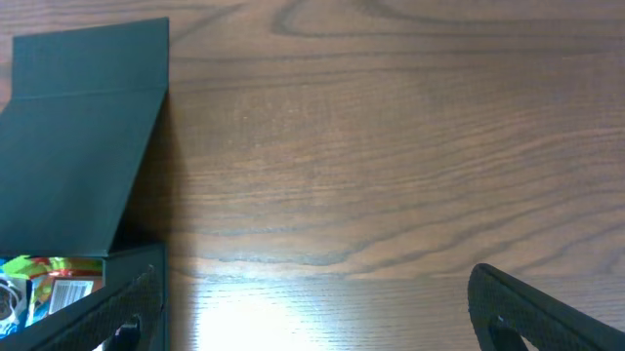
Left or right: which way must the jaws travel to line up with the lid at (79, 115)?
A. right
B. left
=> B.
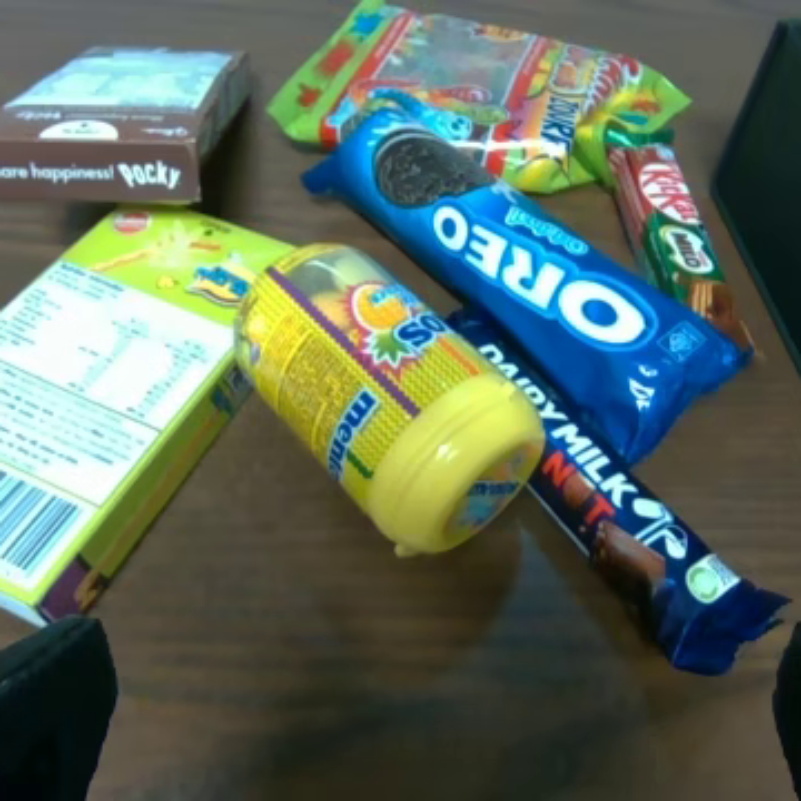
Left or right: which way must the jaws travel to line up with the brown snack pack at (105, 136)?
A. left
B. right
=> A.
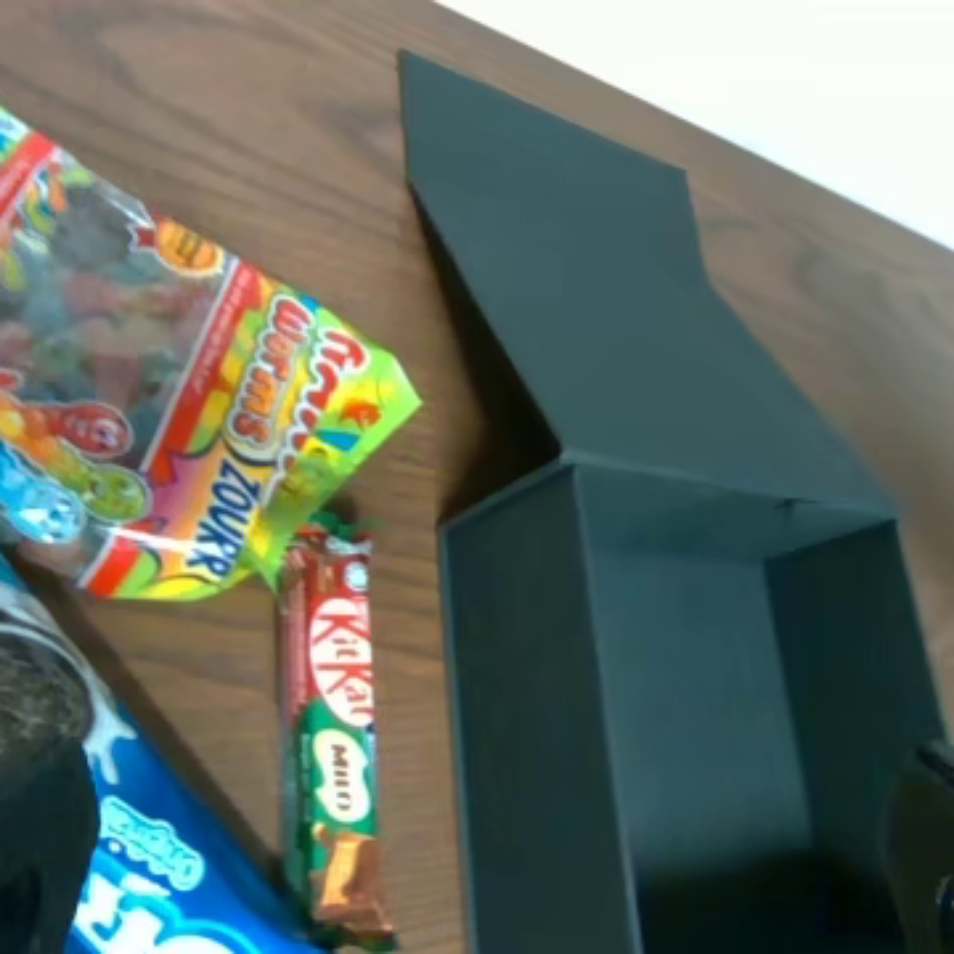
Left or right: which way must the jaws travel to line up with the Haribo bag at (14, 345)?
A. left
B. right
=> A.
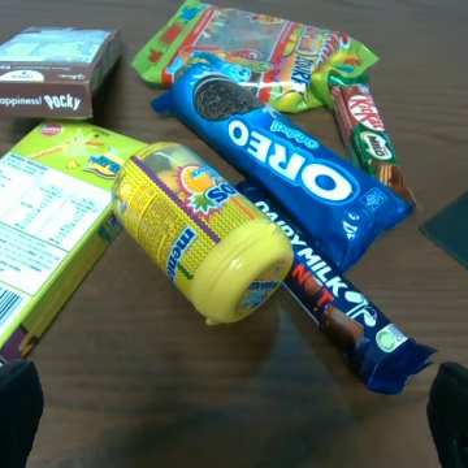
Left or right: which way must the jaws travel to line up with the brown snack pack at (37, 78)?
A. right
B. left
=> B.
